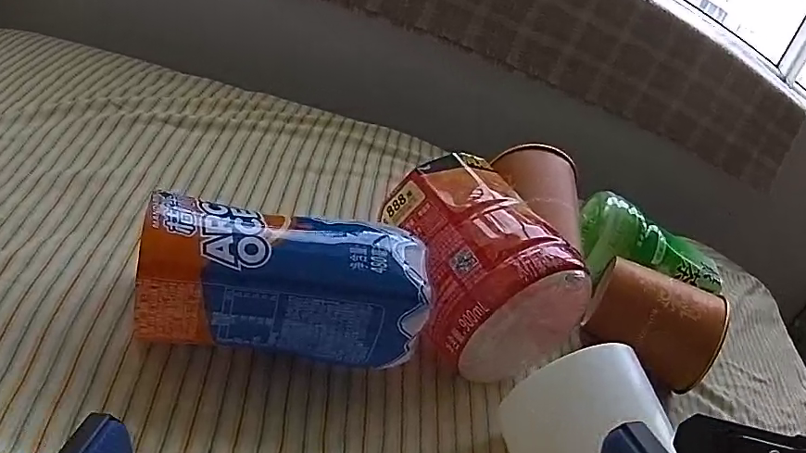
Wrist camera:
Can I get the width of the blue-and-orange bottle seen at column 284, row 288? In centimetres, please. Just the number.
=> 5.6
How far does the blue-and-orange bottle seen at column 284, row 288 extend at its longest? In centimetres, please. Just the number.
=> 11.6
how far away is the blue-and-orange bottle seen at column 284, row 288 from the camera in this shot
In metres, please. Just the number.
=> 0.217
